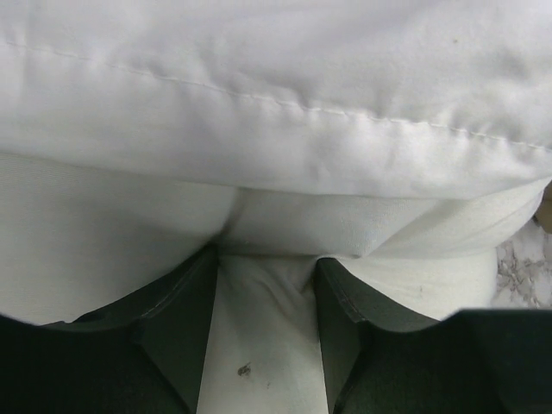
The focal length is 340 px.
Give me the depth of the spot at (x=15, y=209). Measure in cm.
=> Roughly 11.0 cm.
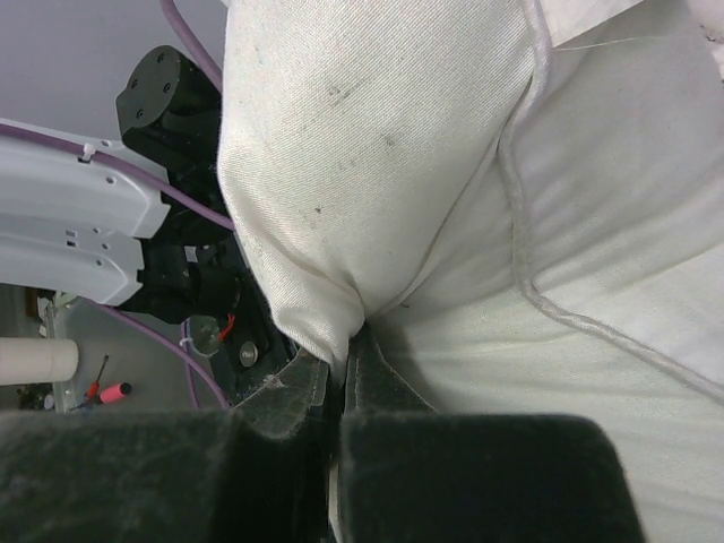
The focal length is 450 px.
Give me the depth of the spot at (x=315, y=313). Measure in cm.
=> Roughly 11.3 cm.
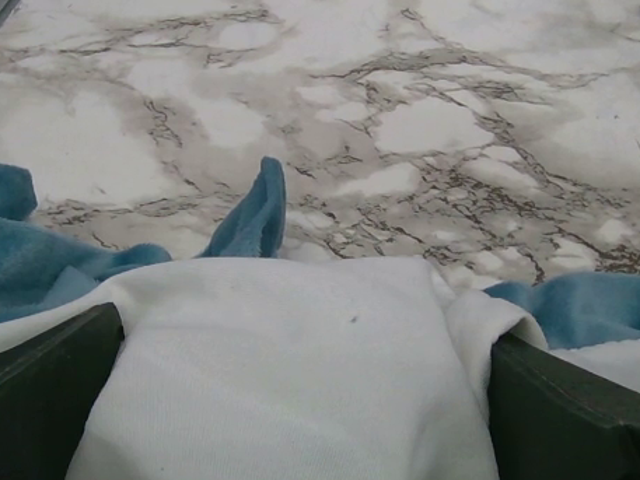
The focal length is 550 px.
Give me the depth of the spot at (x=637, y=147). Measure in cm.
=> Roughly 26.9 cm.
